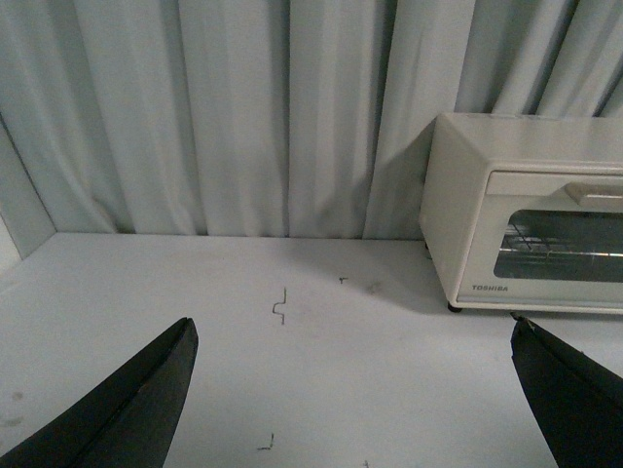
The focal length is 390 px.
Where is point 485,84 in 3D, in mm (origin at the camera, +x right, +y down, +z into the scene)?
(229, -204, 507)

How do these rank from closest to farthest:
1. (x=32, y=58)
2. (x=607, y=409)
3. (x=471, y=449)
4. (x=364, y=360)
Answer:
(x=607, y=409) → (x=471, y=449) → (x=364, y=360) → (x=32, y=58)

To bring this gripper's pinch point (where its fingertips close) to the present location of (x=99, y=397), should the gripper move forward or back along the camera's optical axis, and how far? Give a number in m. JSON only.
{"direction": "back", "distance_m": 0.031}

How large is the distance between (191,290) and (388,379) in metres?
0.279

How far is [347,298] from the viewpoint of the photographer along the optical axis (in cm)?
50.8

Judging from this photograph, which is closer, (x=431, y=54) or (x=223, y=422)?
(x=223, y=422)

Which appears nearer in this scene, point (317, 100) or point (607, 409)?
point (607, 409)

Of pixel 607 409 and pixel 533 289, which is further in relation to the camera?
pixel 533 289

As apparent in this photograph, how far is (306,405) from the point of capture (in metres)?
0.372

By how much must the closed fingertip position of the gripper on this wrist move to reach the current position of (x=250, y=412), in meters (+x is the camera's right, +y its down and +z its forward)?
(-0.066, 0.141, 0.262)

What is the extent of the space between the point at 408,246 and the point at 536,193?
0.265m

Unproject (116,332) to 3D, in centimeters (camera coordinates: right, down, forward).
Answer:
(-22.6, 10.8, 44.9)

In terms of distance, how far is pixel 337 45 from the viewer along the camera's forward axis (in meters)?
0.461

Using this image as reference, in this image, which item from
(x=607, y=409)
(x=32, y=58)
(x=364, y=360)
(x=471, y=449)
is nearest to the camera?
(x=607, y=409)

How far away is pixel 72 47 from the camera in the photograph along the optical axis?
474 mm

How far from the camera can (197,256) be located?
0.582 m

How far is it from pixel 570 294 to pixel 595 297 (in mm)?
28

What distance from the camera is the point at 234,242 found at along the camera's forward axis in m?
0.619

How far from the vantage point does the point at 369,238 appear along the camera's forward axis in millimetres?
625

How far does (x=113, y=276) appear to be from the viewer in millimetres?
537

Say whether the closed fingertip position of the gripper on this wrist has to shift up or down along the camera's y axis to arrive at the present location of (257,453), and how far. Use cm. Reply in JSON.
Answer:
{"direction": "down", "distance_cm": 16.1}

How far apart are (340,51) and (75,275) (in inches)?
18.11

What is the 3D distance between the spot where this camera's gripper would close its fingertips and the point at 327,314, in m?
0.387

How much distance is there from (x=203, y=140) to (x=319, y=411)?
37.3cm

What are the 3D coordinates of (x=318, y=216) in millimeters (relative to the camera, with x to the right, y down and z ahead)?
(12, -35, 600)

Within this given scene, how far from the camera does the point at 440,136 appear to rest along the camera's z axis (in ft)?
1.626

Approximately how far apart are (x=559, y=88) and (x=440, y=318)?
0.330 meters
